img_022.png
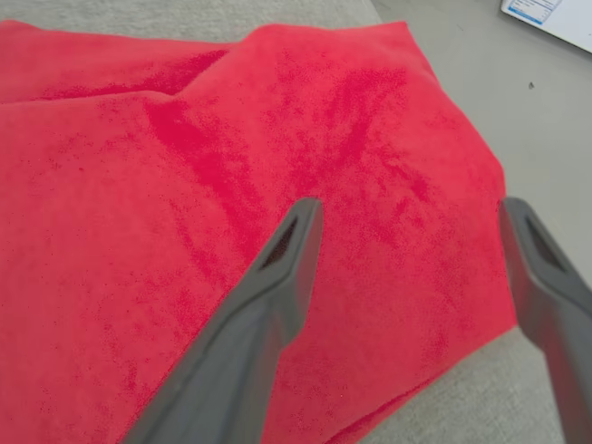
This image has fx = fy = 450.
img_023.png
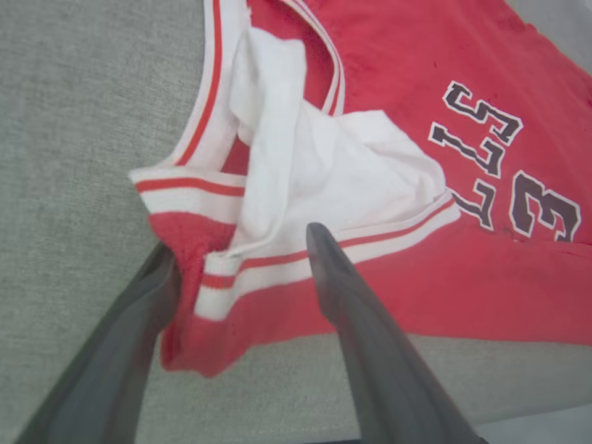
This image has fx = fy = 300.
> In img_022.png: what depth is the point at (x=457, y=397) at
Its depth is about 16.6 cm.
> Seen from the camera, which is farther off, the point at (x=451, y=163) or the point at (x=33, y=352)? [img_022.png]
Farther: the point at (x=451, y=163)
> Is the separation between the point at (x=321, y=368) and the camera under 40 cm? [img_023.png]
yes
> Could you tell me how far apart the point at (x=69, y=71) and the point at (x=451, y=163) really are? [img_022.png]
Approximately 14.7 cm.
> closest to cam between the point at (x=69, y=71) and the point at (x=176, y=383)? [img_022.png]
The point at (x=176, y=383) is in front.
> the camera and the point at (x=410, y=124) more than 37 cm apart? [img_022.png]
no
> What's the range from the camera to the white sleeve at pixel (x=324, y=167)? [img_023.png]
It's about 13.1 cm away.
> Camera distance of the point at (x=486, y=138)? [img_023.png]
21.5 cm.
